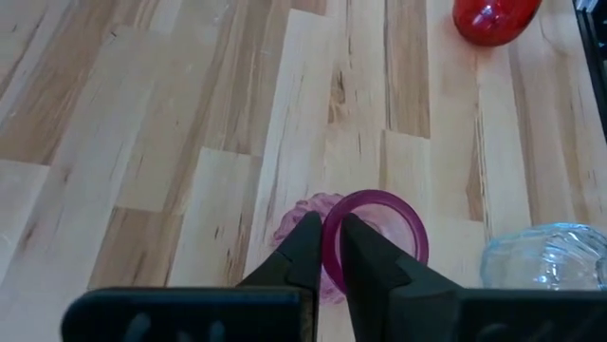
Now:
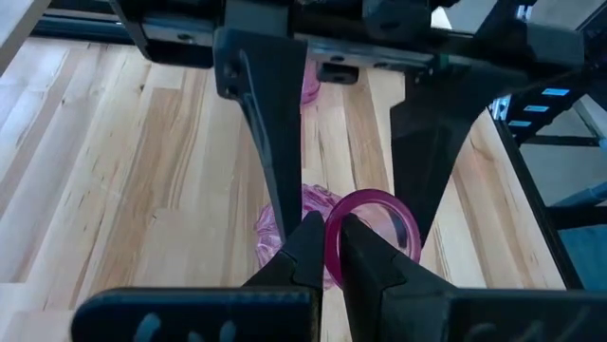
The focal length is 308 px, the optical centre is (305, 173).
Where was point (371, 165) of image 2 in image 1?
[410, 30]
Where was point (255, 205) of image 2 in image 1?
[252, 46]
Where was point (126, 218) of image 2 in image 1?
[74, 27]
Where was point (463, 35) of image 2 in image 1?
moved
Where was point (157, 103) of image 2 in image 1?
out of view
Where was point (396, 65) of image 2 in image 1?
moved
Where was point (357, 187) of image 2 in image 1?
[387, 51]
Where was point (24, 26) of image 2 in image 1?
out of view
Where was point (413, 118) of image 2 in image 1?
moved
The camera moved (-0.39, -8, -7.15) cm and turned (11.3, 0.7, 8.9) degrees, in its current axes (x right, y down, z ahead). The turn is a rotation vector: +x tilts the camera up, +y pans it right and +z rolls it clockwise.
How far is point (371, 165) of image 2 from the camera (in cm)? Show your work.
Match in image 1: (410, 30)
Lens distortion: small
Corrected for the turn = (410, 30) rotated by (-11.3, -0.7, -8.9) degrees = (381, 86)
Shift in y = 86 - 165 = -79 px
Pixels from centre = 86 - 173 = -87 px
Depth = (focal length × move down - pixels from centre × move ahead) / shift = (308 × (-8) - (-87) × (-7.15)) / (-79) = (-2464 - 622.05) / (-79) = -3086.05 / (-79) = 39.1 cm
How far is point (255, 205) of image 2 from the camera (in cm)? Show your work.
Match in image 1: (252, 46)
Lens distortion: small
Corrected for the turn = (252, 46) rotated by (-11.3, -0.7, -8.9) degrees = (238, 121)
Shift in y = 121 - 205 = -84 px
Pixels from centre = 121 - 173 = -52 px
Depth = (focal length × move down - pixels from centre × move ahead) / shift = (308 × (-8) - (-52) × (-7.15)) / (-84) = (-2464 - 371.8) / (-84) = -2835.8 / (-84) = 33.8 cm
